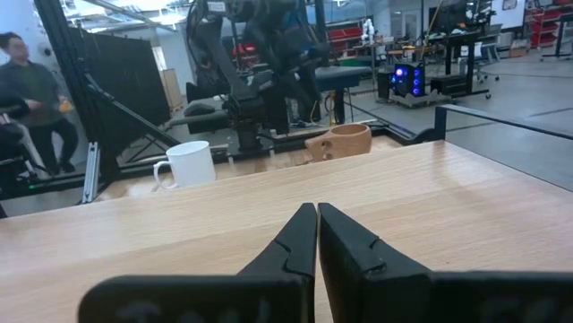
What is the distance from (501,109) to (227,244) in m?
3.79

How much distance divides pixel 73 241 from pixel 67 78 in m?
0.62

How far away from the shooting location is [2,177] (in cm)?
69.0

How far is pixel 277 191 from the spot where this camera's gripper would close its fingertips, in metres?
0.11

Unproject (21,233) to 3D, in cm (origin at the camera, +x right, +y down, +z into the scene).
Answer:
(-19.7, 5.3, 21.2)

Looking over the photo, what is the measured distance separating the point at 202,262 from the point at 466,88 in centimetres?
421.5

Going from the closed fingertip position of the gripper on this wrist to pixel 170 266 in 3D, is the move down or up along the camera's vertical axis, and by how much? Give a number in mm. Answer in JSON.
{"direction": "down", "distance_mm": 36}

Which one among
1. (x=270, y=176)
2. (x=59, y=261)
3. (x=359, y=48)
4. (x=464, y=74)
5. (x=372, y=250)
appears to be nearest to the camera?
(x=372, y=250)

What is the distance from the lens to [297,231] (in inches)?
3.07

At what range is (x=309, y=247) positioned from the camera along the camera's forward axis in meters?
0.07

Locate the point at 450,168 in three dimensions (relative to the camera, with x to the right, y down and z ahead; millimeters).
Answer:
(116, 4, 205)

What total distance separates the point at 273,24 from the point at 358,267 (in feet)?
1.84

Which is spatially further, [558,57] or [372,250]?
[558,57]

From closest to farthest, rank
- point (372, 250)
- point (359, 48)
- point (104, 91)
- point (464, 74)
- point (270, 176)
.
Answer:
1. point (372, 250)
2. point (270, 176)
3. point (104, 91)
4. point (464, 74)
5. point (359, 48)

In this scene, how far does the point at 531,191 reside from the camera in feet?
0.53

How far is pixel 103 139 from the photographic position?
0.69m

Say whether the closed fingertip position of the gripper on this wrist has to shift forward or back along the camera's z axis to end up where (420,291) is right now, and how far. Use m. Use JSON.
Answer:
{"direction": "back", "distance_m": 0.071}

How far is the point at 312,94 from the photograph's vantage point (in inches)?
22.71

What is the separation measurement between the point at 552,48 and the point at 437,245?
625.6cm

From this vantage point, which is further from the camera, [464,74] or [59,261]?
[464,74]

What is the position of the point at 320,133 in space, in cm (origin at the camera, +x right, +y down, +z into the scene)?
(9.1, -8.1, 80.7)

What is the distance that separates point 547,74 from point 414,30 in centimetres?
213.5

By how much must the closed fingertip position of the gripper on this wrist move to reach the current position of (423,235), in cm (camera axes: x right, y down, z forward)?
(5.8, 1.8, 3.6)

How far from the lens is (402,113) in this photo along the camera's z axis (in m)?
3.47

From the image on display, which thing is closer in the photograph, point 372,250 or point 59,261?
point 372,250

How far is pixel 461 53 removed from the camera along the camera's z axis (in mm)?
3594

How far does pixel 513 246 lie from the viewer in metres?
0.13
